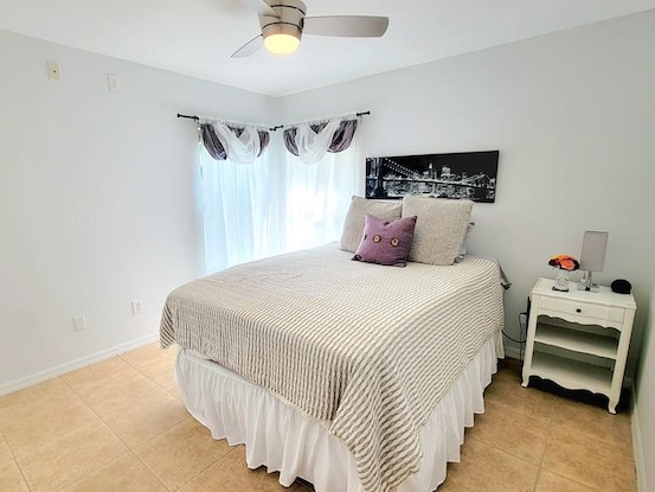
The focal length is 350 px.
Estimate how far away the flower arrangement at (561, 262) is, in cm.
218.6
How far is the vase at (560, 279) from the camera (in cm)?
225.2
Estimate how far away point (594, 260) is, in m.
2.168
